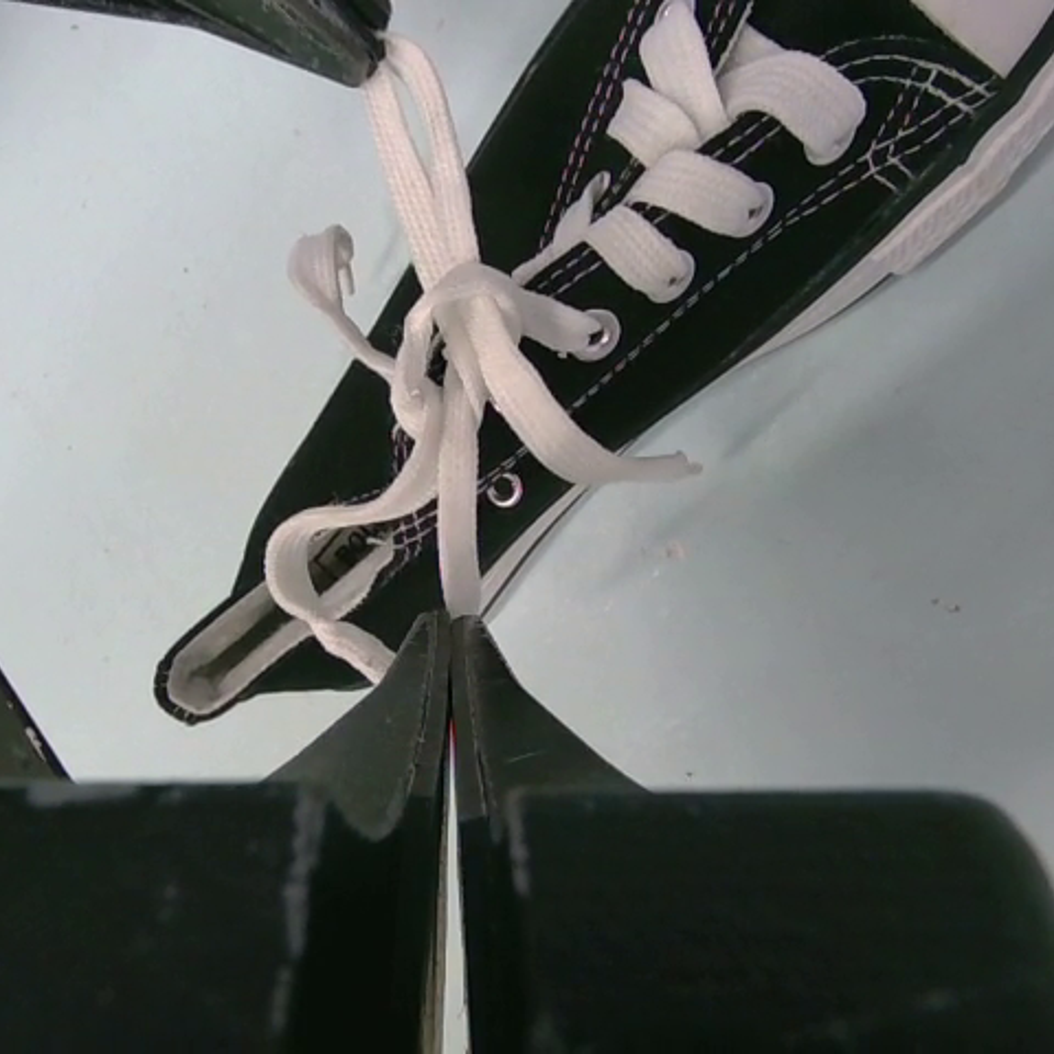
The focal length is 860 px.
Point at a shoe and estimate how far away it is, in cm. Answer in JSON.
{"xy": [699, 174], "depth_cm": 14.0}
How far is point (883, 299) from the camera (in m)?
0.18
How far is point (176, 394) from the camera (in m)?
0.28
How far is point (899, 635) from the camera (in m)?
0.19
